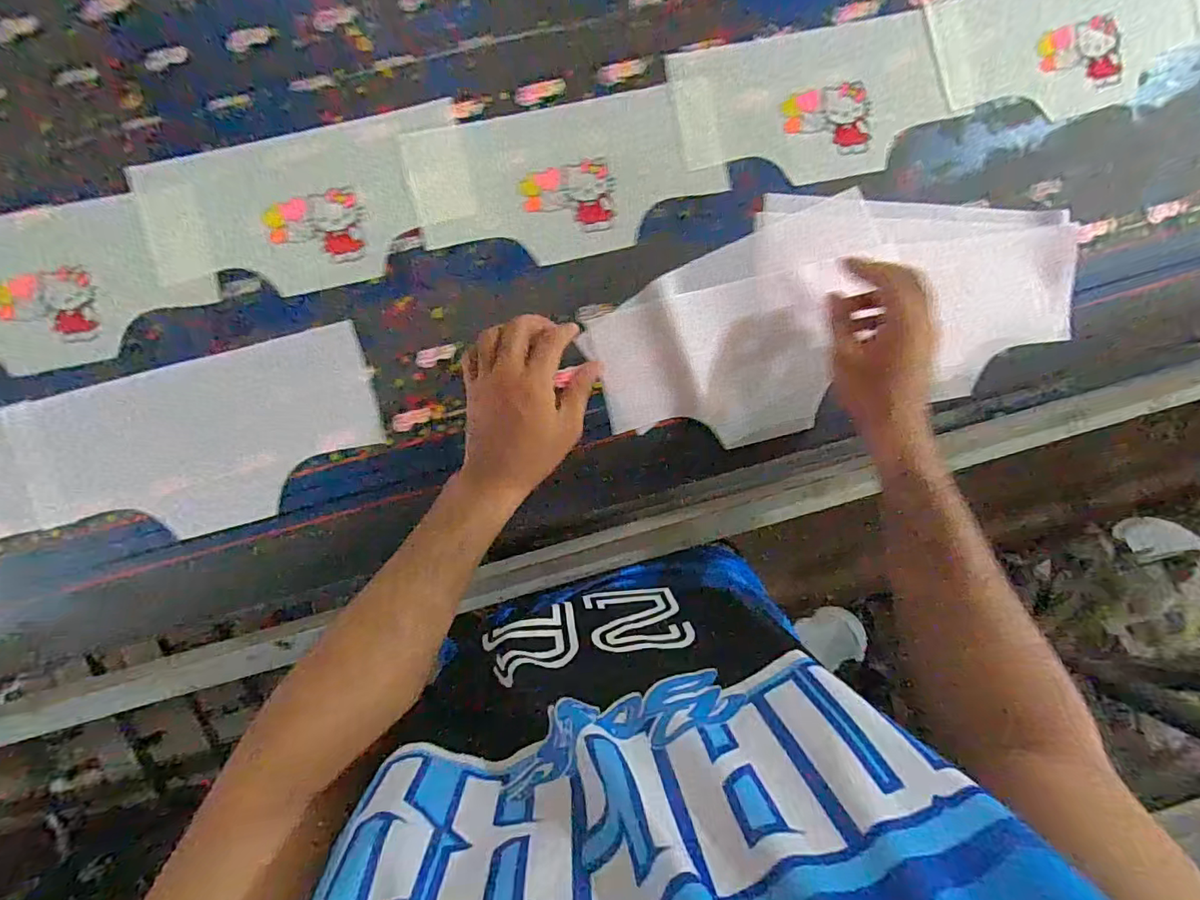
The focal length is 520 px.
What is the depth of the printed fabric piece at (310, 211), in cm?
46.0
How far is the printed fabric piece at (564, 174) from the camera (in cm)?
47.3
